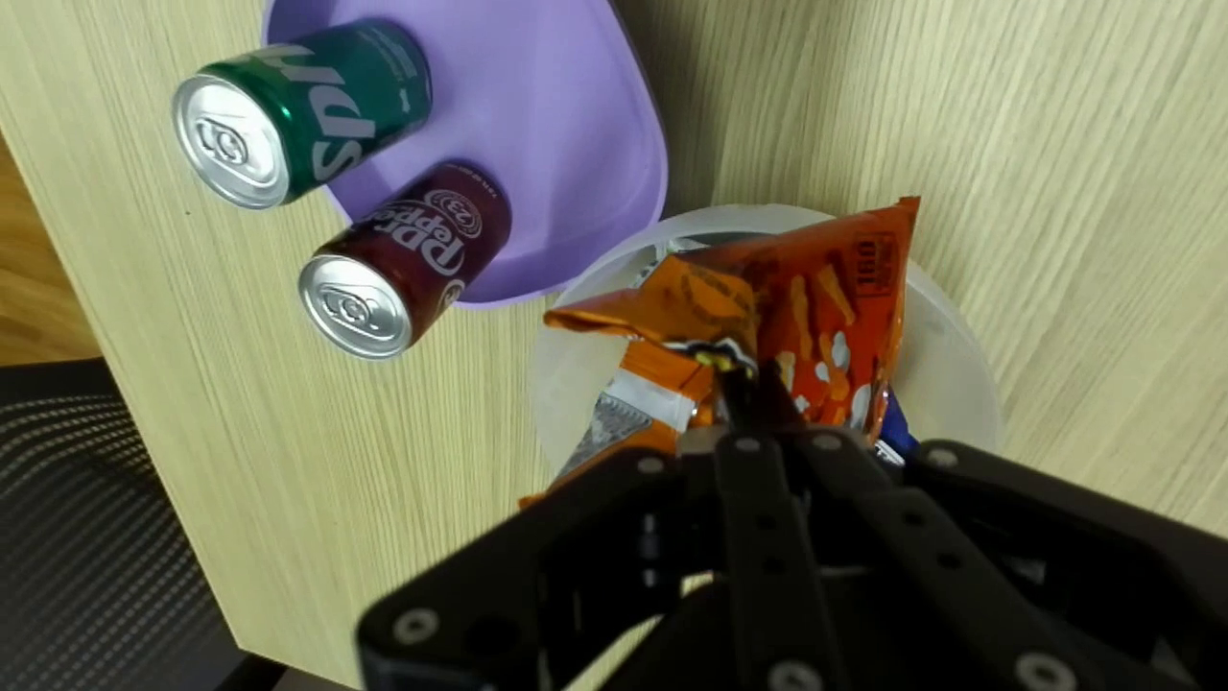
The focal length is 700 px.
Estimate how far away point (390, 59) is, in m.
0.32
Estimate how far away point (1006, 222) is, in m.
0.31
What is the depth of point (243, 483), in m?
0.61
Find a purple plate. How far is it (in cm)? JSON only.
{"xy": [543, 113], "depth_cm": 34.0}
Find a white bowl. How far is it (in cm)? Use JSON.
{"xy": [944, 380], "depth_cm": 33.1}
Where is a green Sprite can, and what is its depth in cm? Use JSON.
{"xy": [288, 111], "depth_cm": 26.3}
